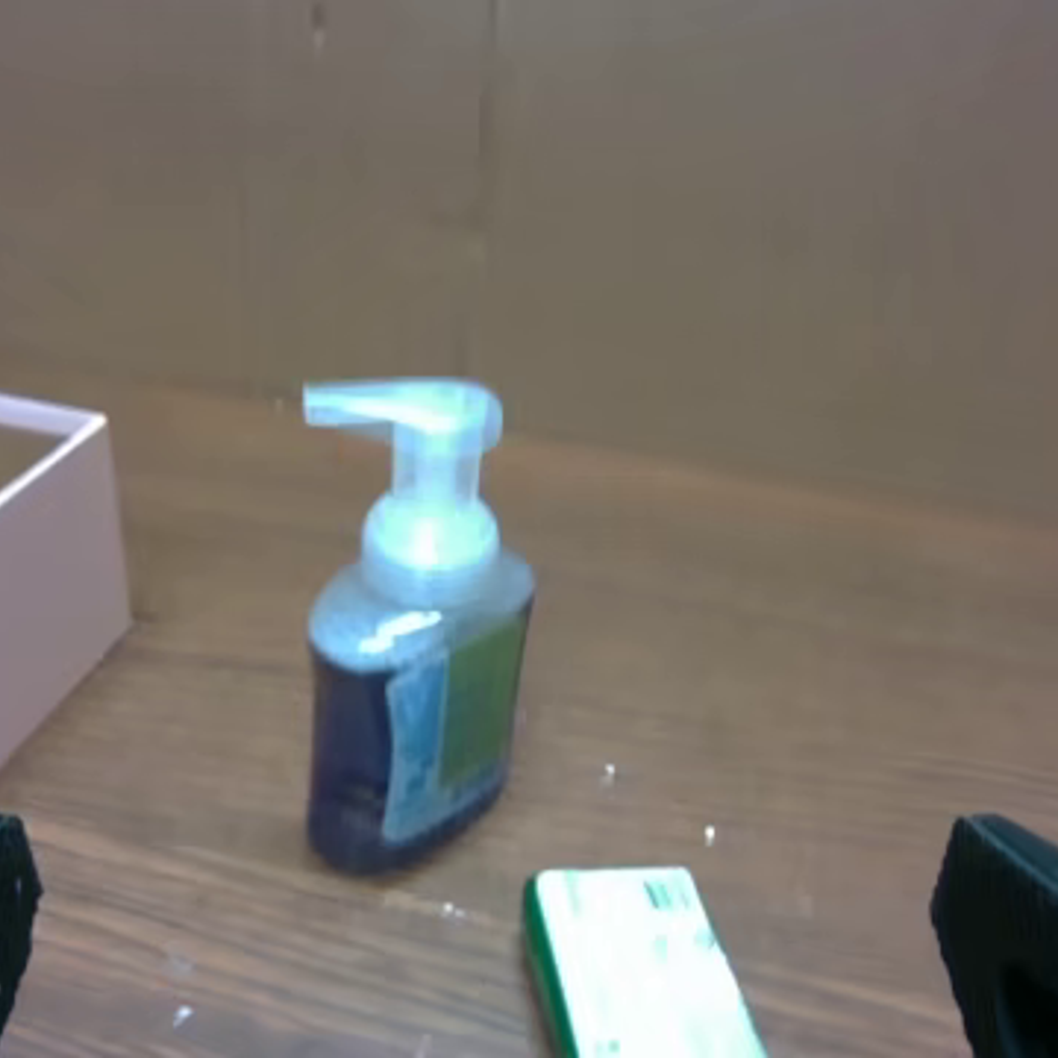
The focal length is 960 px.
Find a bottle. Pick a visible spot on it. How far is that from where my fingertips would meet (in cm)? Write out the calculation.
Where the fingertips would meet: pixel (468, 875), depth: about 9.5 cm
Bottle: pixel (424, 612), depth: about 28.6 cm
Ahead = object depth - fingertip depth = 28.6 - 9.5 = 19.1 cm
Right of the fingertips: about -1.4 cm
Down from the fingertips: about -0.9 cm
Distance = sqrt(ahead^2 + right^2 + down^2) = sqrt(19.1^2 + (-1.4)^2 + (-0.9)^2) = 19.2 cm
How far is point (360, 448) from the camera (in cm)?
60.5
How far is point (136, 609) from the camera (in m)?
0.44
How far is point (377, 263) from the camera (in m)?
0.60
